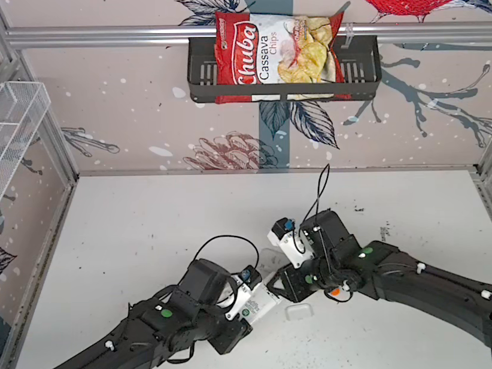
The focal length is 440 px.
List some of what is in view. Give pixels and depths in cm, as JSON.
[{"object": "black wire basket", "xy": [362, 66], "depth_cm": 96.0}, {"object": "red cassava chips bag", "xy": [252, 49], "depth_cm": 88.5}]
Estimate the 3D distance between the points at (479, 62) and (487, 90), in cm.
8.3
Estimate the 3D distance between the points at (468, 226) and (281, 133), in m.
0.544
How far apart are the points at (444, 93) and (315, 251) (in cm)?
64.2
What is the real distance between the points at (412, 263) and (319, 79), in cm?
44.9
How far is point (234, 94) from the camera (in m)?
0.917
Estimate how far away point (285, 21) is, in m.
0.865
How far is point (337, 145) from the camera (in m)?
1.234
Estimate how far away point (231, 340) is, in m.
0.735
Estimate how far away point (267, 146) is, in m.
1.230
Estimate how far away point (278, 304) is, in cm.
85.0
